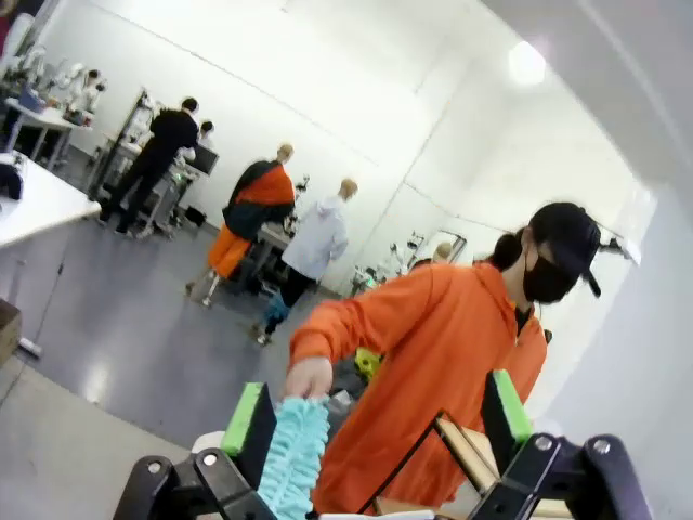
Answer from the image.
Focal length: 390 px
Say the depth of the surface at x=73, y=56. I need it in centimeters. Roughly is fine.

487 cm

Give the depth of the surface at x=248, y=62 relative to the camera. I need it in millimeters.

5378 mm

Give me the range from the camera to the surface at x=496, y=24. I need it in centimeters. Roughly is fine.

510 cm

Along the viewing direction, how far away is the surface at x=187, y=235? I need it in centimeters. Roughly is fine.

518 cm

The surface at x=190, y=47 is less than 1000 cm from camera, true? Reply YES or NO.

YES

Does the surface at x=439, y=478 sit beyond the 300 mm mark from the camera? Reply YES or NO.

YES

